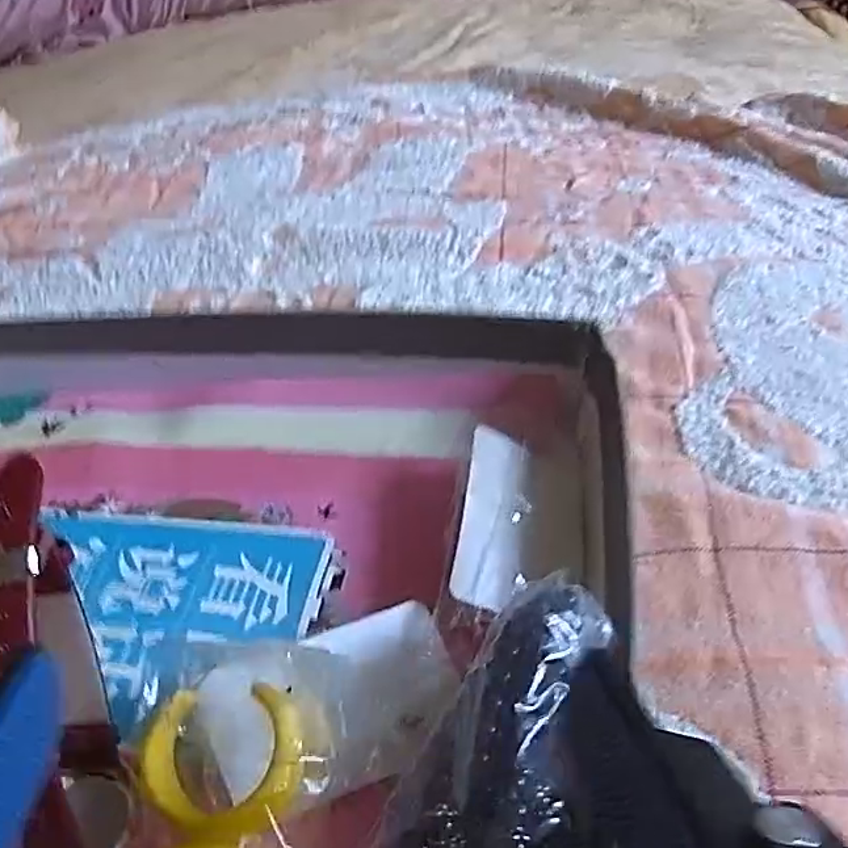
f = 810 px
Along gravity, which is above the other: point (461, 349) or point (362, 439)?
point (461, 349)
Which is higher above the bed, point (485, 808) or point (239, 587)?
point (485, 808)
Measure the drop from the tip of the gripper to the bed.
6.6 cm
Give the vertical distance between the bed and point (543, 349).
2.3 cm
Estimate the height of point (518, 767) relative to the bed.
3.4 cm
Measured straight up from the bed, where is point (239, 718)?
3.0 cm
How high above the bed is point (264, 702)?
3.4 cm
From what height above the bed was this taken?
17.5 cm
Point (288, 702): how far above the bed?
3.5 cm
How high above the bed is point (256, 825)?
2.5 cm
